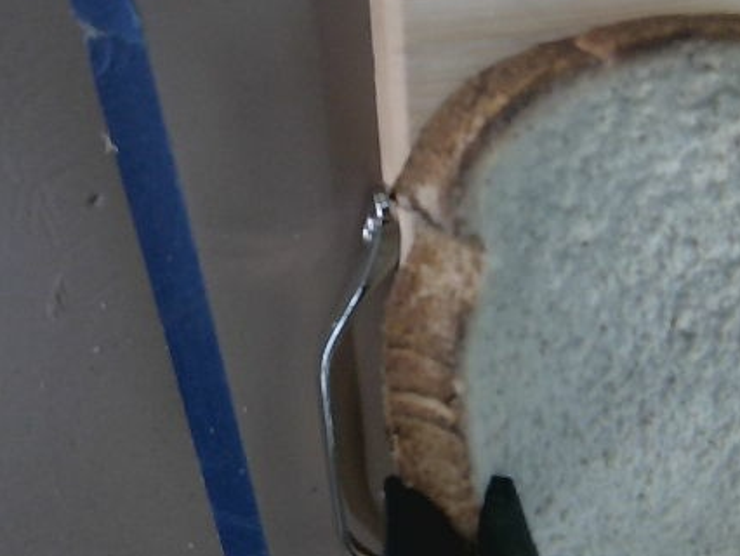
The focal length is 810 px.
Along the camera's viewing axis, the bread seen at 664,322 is 14.9cm out.
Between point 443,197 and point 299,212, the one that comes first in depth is point 443,197.
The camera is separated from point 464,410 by 14.2cm.
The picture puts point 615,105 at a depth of 13.1cm.
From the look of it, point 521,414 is 14.8cm from the camera.
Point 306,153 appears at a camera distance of 15.1cm.
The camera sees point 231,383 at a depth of 17.1cm.
